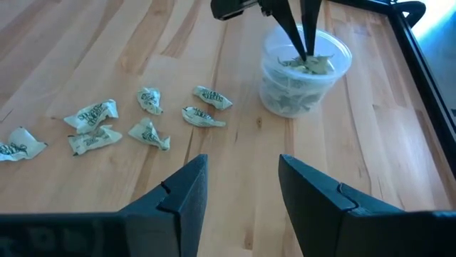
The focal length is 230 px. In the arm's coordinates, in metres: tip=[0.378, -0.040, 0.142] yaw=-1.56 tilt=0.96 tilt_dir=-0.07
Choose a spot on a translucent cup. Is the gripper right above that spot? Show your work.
Translucent cup: pixel (305, 71)
Going straight down, the gripper lands at: (219, 228)
Error right in the image ≈ 0.085 m
Error up in the image ≈ 0.148 m
Image right, in the arm's axes = (cos(yaw), sin(yaw)) = (cos(-1.56), sin(-1.56)) = (0.011, -1.000)
Image up, in the arm's axes = (-sin(yaw), cos(yaw)) = (1.000, 0.011)
Move = error right · image right + error up · image up = 0.085 · (0.011, -1.000) + 0.148 · (1.000, 0.011) = (0.149, -0.083) m
Target = tip + move = (0.378, -0.040) + (0.149, -0.083) = (0.527, -0.123) m
Length of the move = √(0.149² + (-0.083)²) = 0.171 m
Lined up (within 0.02 m)? 0.171 ≥ 0.02, so no
